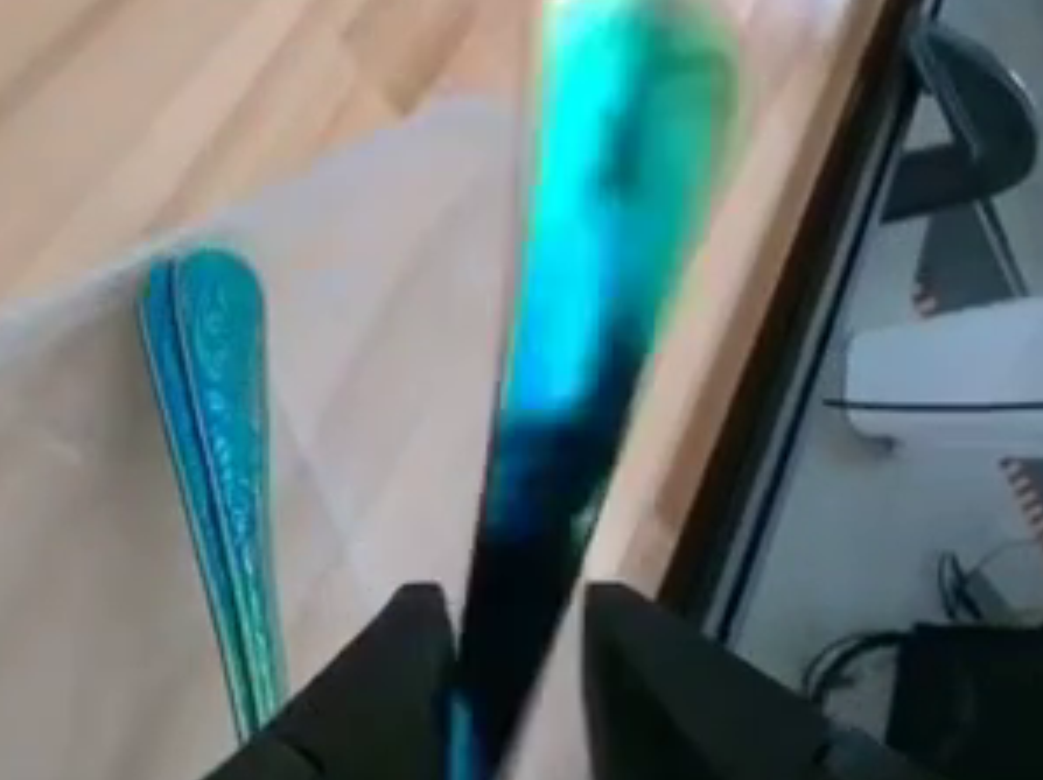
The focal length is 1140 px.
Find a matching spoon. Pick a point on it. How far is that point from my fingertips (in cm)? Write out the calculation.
Where the fingertips would meet: pixel (530, 625), depth ~ 10.9 cm
Matching spoon: pixel (215, 424), depth ~ 21.0 cm
Ahead = object depth - fingertip depth = 21.0 - 10.9 = 10.1 cm
Right of the fingertips ~ -4.9 cm
Down from the fingertips ~ -2.0 cm
Distance = sqrt(ahead**2 + right**2 + down**2) = sqrt(10.1**2 + (-4.9)**2 + (-2.0)**2) = 11.4 cm
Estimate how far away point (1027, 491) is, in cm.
287.6
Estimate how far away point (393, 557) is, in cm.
26.8
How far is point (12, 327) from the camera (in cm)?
20.6
